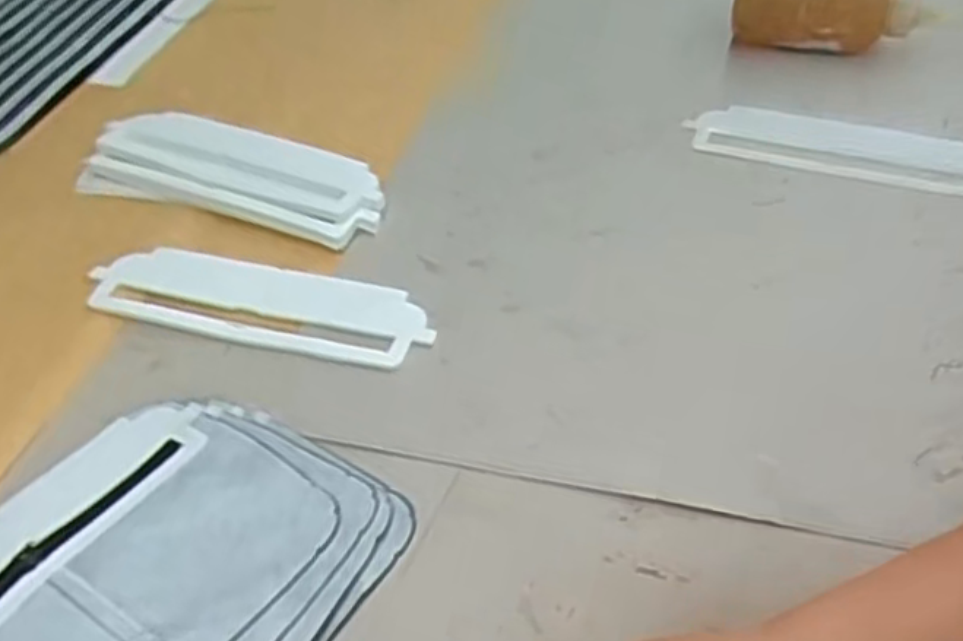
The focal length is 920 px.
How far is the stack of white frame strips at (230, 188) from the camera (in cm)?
55.5
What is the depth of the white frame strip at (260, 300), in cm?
49.2
